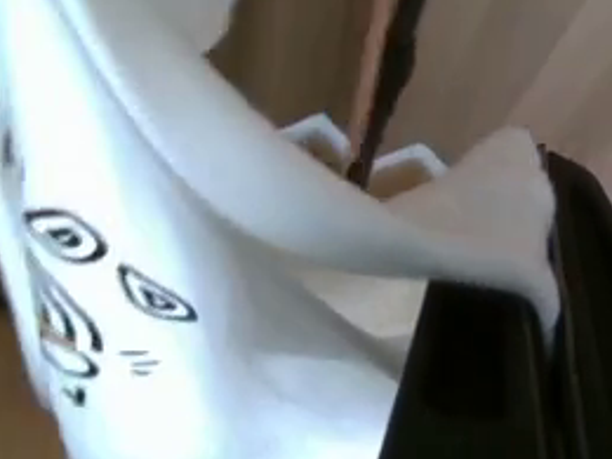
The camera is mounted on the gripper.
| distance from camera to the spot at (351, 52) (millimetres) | 1283 |
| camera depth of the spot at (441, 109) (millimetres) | 1313 |
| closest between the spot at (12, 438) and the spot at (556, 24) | spot at (556, 24) |
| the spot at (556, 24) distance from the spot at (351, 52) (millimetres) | 377 |
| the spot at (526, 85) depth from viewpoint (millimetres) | 1161 |
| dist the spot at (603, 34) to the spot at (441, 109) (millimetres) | 368 |
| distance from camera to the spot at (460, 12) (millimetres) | 1091 |
